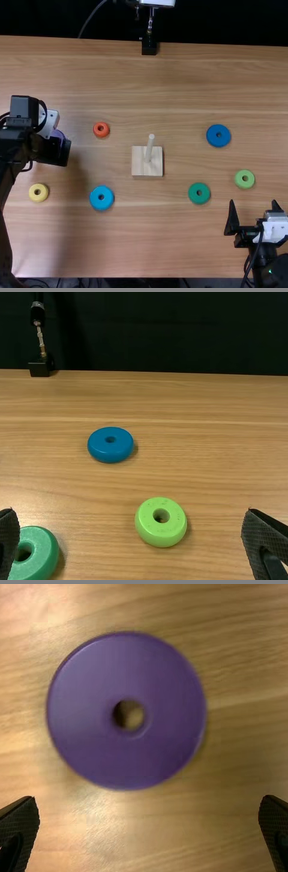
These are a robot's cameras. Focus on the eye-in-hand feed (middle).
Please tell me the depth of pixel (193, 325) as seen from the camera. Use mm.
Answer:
About 671 mm
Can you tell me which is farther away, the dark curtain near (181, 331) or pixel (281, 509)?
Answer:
The dark curtain near (181, 331)
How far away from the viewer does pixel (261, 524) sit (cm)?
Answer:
About 8.4 cm
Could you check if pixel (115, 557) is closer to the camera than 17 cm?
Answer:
Nope
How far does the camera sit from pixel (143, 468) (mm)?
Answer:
About 323 mm
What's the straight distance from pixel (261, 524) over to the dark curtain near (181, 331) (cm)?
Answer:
About 68.5 cm
